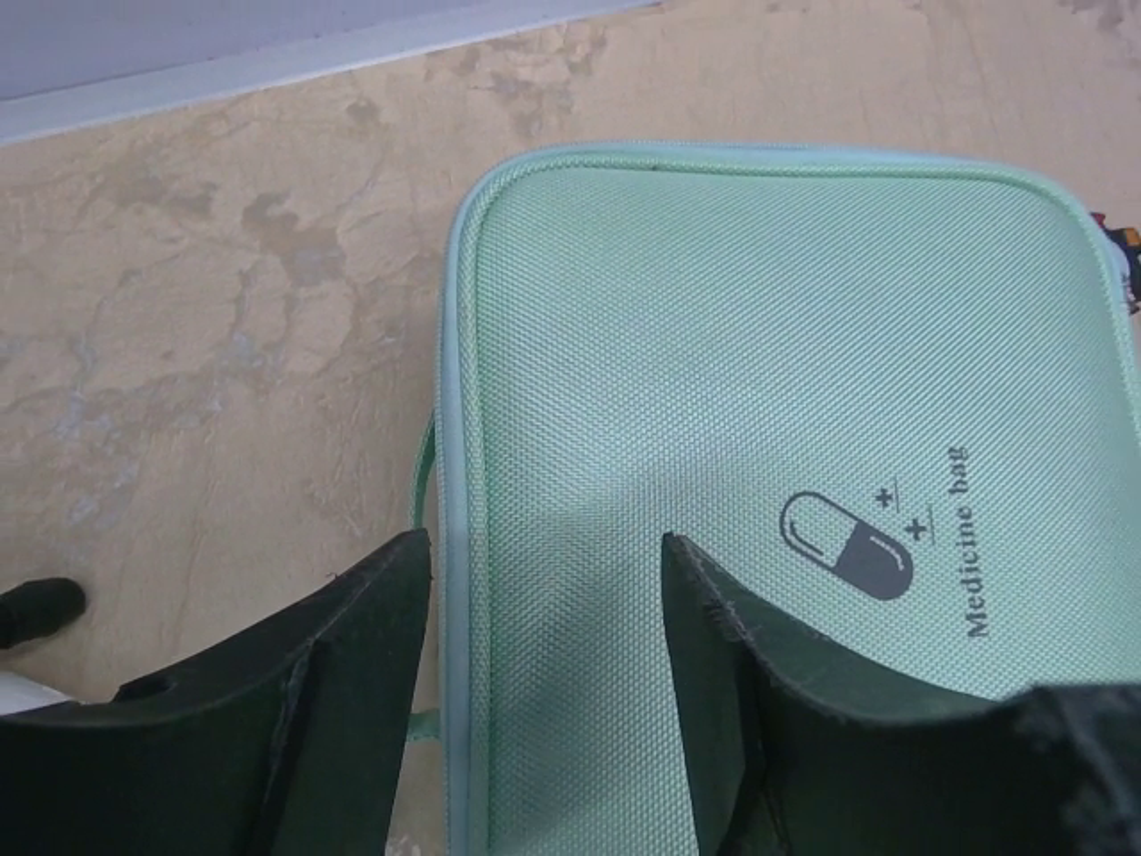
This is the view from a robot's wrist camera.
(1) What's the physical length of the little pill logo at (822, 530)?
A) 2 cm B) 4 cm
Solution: B
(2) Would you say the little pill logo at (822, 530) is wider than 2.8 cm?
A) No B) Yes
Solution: A
